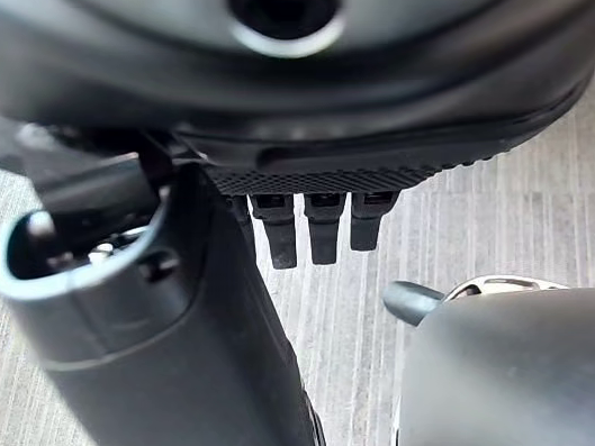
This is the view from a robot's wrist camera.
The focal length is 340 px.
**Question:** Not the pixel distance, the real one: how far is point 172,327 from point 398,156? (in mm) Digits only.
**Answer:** 56

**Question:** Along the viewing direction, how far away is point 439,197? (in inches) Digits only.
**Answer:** 22.6

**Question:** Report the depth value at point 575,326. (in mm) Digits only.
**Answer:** 101

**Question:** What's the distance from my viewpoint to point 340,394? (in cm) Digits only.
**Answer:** 54.0

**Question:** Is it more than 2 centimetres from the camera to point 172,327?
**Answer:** yes

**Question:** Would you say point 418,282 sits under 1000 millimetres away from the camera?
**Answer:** yes

